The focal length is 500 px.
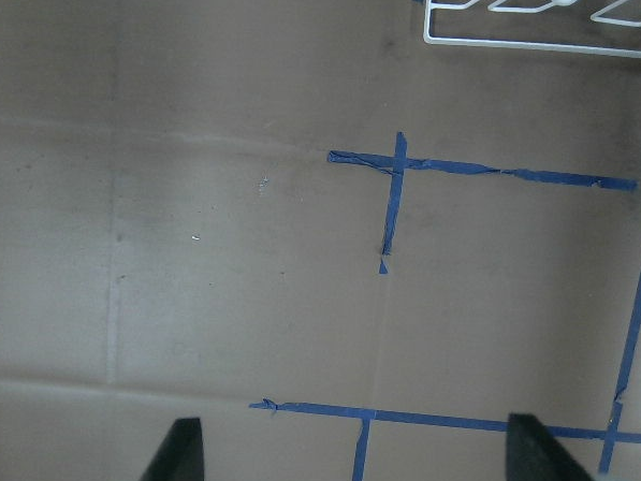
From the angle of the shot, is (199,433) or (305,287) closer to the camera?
(199,433)

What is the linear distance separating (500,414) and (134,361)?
1.165ft

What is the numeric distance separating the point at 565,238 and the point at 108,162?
416 millimetres

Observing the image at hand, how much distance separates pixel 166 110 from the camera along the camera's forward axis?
437mm

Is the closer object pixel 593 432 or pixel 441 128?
pixel 441 128

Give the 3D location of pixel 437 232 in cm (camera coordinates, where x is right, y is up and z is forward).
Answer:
(10.6, 0.7, 45.5)

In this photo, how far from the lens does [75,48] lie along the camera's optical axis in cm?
42.9

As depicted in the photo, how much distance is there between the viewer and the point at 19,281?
45.9 centimetres

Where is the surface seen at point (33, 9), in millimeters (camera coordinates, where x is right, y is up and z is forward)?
(-245, 198, 423)

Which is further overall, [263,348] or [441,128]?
[263,348]

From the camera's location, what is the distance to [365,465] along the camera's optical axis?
49.0 centimetres

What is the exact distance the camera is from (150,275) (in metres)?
0.459

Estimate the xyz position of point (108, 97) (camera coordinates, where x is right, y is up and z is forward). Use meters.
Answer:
(-0.184, 0.125, 0.435)

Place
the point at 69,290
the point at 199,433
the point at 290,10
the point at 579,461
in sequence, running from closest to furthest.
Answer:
the point at 199,433
the point at 290,10
the point at 69,290
the point at 579,461

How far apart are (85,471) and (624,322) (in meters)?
0.541

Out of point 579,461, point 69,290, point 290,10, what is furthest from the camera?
point 579,461

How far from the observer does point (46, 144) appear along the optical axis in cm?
44.1

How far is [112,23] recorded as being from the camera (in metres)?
0.426

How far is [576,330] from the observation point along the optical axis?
469 millimetres

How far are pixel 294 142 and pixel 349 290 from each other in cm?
14.4

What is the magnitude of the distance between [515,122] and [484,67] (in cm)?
5.6

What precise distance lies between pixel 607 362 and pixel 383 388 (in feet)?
0.699

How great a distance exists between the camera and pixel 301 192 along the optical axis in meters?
0.449
